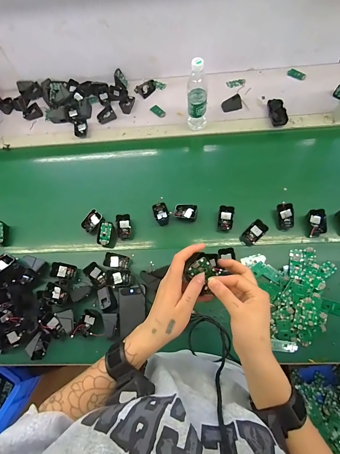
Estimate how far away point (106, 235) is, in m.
0.732
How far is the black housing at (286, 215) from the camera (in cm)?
71.5
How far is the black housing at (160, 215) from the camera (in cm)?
75.8
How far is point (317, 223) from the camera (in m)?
0.682
